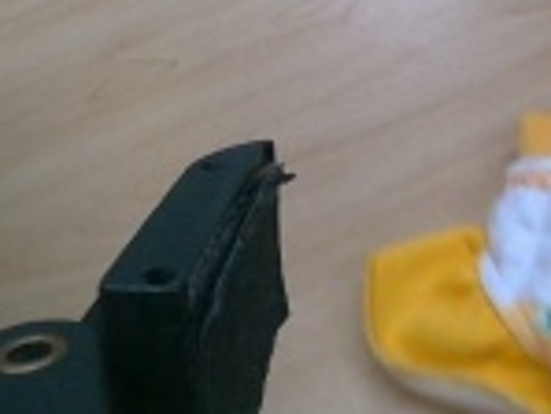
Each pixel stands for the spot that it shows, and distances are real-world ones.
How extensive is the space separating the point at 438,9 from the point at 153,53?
0.107 metres

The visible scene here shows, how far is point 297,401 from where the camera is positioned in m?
0.213

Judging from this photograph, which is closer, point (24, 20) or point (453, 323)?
point (453, 323)

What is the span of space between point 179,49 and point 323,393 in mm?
145

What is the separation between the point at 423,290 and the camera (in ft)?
0.694

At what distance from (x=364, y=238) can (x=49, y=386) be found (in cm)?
17.8

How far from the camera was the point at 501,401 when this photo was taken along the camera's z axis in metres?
0.197

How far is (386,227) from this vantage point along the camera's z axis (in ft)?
0.790

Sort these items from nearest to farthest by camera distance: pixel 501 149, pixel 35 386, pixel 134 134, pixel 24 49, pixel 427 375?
pixel 35 386 → pixel 427 375 → pixel 501 149 → pixel 134 134 → pixel 24 49

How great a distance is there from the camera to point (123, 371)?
0.074 m

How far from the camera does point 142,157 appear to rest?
0.888 ft

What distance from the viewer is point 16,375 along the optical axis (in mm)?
69

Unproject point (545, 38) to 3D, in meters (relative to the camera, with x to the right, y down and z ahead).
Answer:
(0.098, -0.061, 0.279)

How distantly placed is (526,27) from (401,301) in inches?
5.14

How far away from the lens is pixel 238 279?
3.26 inches

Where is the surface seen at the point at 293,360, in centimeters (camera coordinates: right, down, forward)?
(0.6, 4.1, 22.0)

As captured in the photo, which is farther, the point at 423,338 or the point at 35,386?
the point at 423,338

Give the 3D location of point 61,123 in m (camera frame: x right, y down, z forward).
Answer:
(-0.071, -0.029, 0.285)

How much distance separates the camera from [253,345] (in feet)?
0.289

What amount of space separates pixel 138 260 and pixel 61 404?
0.016m

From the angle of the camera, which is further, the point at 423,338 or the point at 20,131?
the point at 20,131

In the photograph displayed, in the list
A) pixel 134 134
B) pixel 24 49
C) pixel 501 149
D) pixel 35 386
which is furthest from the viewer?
pixel 24 49

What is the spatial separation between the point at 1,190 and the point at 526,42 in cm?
18.4
